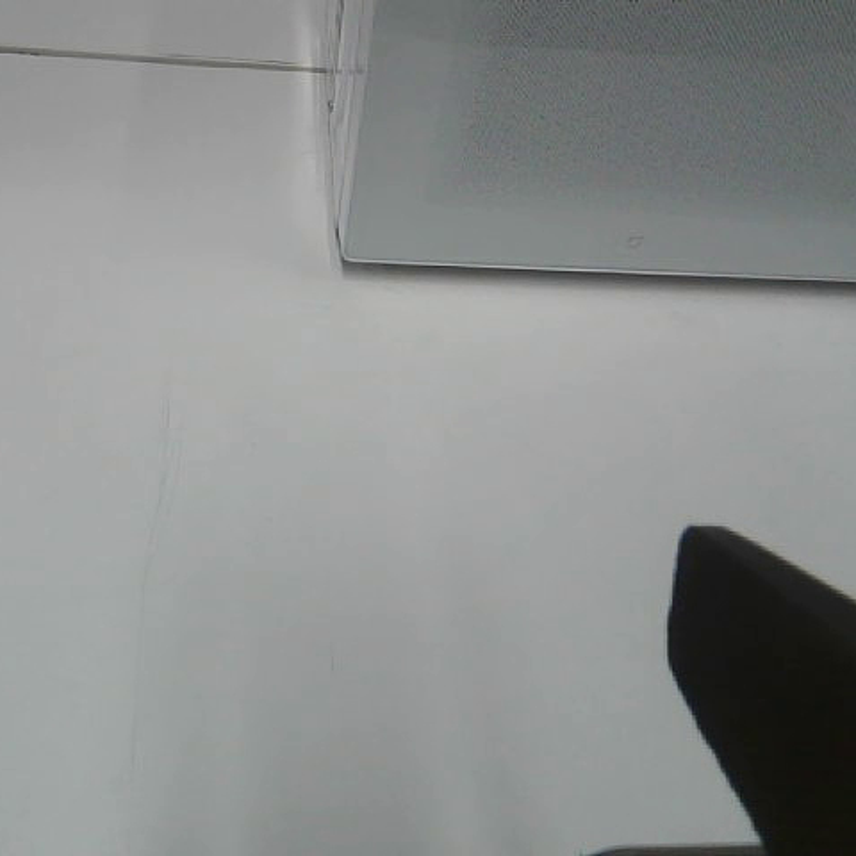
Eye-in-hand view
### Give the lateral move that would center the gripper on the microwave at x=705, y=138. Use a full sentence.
Relative to the jaws, the side-to-side position of the microwave at x=705, y=138 is 0.211 m to the right.

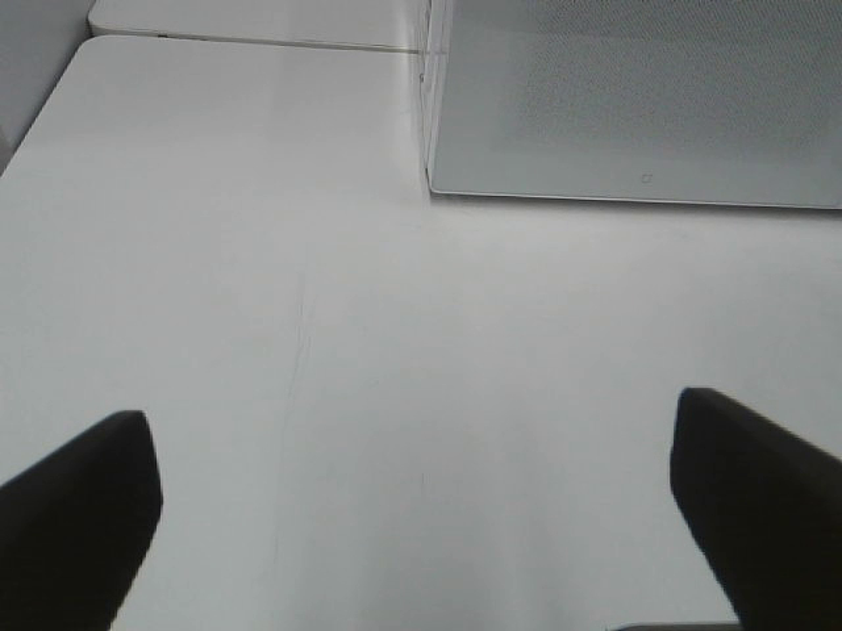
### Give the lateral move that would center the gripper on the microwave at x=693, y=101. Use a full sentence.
Relative to the jaws, the side-to-side position of the microwave at x=693, y=101 is 0.208 m to the right.

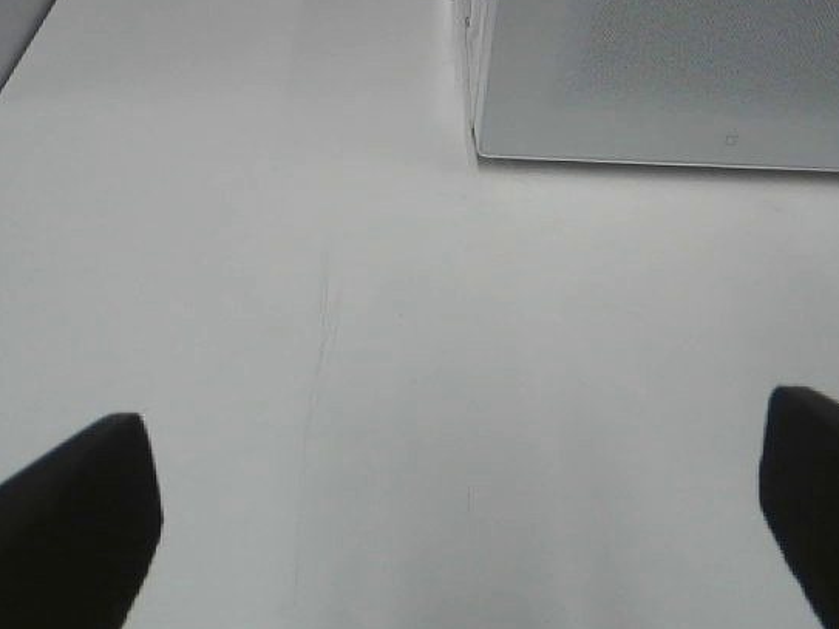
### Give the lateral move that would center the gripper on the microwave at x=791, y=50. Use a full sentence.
Relative to the jaws, the side-to-side position of the microwave at x=791, y=50 is 0.211 m to the right.

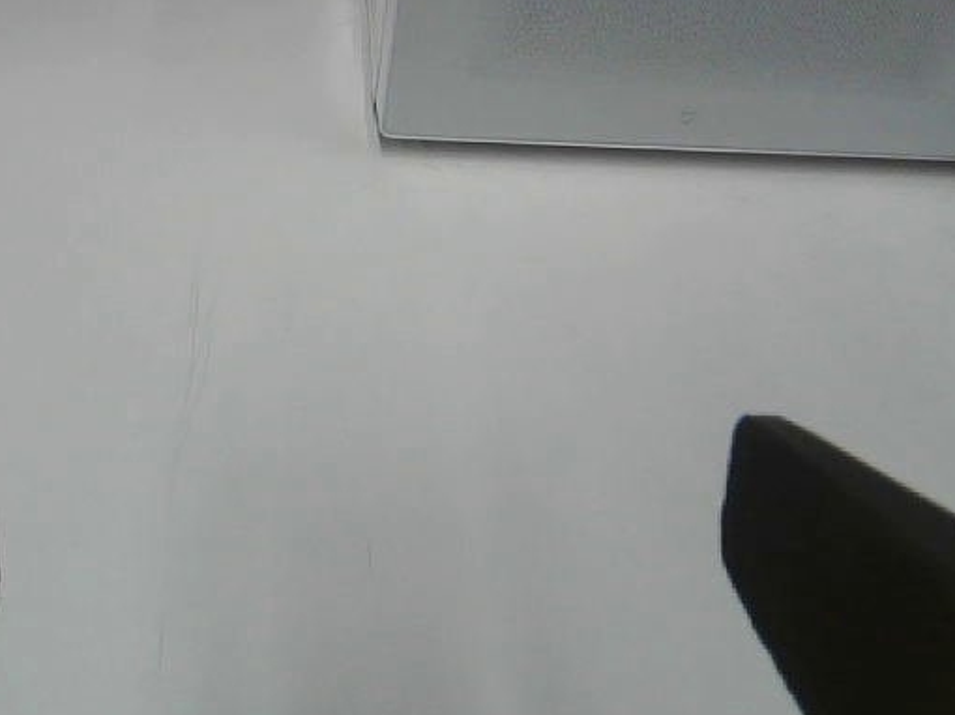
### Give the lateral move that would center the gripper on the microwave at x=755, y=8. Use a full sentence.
Relative to the jaws, the side-to-side position of the microwave at x=755, y=8 is 0.209 m to the right.

